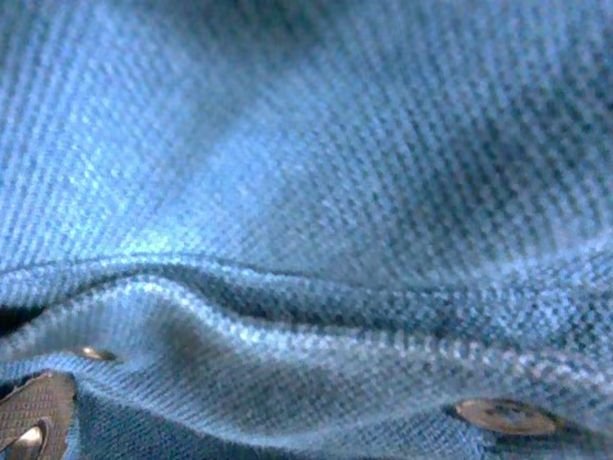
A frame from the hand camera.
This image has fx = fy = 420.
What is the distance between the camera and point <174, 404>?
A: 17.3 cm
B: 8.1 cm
B
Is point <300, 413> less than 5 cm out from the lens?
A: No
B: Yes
A
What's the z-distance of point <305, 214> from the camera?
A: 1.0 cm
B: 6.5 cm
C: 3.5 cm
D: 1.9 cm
B
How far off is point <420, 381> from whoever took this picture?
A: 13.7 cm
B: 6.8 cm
B
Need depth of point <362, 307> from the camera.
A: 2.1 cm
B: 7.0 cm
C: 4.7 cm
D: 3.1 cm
B
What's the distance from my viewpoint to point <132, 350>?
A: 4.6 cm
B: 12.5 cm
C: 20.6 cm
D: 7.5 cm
D
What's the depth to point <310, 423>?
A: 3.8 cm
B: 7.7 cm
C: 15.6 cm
B
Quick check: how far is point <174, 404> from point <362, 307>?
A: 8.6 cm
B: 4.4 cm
B
